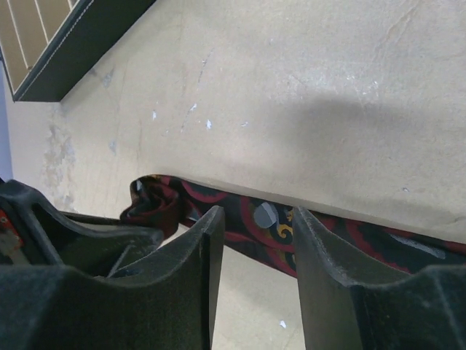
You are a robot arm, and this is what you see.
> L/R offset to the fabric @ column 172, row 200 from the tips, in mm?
Maybe 72 mm to the left.
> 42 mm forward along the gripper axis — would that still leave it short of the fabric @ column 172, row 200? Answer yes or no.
Yes
